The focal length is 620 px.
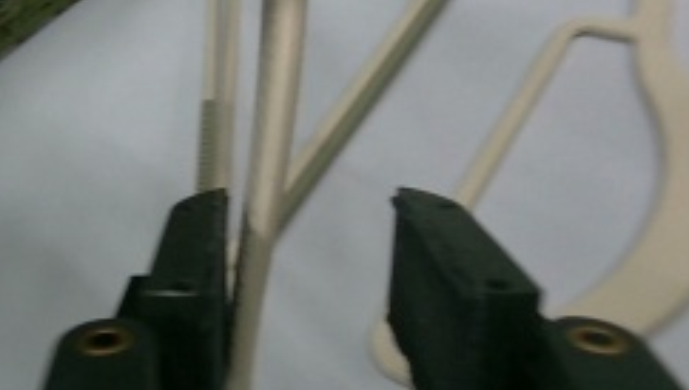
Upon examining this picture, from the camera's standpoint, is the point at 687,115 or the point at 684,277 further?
the point at 687,115

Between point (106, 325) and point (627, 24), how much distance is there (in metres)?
0.223

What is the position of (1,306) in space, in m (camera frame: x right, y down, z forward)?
(-0.124, 0.040, 0.209)

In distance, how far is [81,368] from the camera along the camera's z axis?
0.206 feet

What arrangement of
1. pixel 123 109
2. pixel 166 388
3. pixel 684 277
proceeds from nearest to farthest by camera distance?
1. pixel 166 388
2. pixel 684 277
3. pixel 123 109

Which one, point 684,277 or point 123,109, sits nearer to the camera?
point 684,277

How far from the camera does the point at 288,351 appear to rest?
0.183 m

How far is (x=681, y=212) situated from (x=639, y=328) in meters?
0.040

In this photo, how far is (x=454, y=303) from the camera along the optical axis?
81mm

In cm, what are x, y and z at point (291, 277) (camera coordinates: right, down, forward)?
(-1.7, 2.7, 19.8)

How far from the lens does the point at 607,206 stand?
0.196 meters

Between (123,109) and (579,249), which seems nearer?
(579,249)

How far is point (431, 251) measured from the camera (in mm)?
88

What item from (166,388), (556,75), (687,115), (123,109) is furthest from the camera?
(123,109)

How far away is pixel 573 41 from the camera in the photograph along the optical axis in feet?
0.785

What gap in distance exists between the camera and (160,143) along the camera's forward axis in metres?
0.245

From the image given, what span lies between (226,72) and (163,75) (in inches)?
1.21

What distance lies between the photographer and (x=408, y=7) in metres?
0.262

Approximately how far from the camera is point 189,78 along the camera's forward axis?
26.6 centimetres

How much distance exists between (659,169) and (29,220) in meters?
0.222

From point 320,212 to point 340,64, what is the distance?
73mm

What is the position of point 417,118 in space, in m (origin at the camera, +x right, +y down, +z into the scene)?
(0.025, -0.028, 0.230)

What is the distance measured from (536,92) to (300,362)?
125 millimetres
